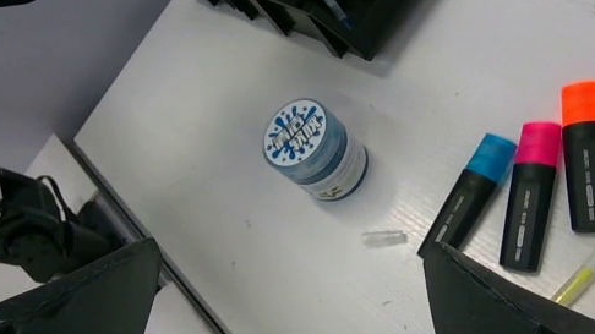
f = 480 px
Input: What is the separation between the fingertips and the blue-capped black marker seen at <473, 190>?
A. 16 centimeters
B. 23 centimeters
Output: B
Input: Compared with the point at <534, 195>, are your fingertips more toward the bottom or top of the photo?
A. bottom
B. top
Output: A
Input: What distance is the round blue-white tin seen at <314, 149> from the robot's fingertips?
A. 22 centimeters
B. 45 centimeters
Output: A
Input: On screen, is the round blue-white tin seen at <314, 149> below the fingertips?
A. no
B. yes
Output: A
